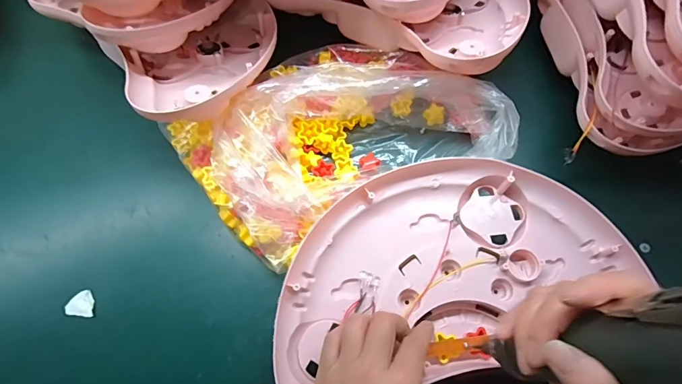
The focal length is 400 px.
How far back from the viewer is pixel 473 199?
0.418 meters

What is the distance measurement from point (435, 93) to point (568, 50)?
0.539 ft

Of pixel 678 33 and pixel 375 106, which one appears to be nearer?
pixel 678 33

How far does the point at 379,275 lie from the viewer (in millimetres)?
385

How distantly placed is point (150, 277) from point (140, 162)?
0.139 meters

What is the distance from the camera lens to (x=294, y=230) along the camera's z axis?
0.401 m

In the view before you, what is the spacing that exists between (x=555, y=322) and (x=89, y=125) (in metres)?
0.533

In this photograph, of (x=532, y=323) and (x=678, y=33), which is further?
(x=678, y=33)

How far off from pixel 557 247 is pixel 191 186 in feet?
1.310

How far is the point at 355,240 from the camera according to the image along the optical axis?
393mm

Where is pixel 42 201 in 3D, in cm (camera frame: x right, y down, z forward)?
(-34.6, 1.1, 45.7)

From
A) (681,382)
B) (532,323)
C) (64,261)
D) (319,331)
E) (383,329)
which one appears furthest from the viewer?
(64,261)

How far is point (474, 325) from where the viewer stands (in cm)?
38.2

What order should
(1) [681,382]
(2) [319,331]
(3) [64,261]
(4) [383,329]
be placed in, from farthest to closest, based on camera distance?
1. (3) [64,261]
2. (2) [319,331]
3. (4) [383,329]
4. (1) [681,382]

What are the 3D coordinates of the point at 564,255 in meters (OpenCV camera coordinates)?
(0.222, 0.063, 0.393)

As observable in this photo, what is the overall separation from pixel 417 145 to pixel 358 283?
0.636ft

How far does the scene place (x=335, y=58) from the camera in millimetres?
487

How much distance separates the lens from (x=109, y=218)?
0.447 meters

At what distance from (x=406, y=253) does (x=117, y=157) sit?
358mm

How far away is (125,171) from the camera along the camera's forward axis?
0.467 meters

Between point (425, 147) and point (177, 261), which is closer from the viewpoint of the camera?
point (177, 261)

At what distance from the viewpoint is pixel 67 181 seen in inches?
18.34

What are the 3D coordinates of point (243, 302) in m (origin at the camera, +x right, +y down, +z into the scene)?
(-0.102, 0.115, 0.413)
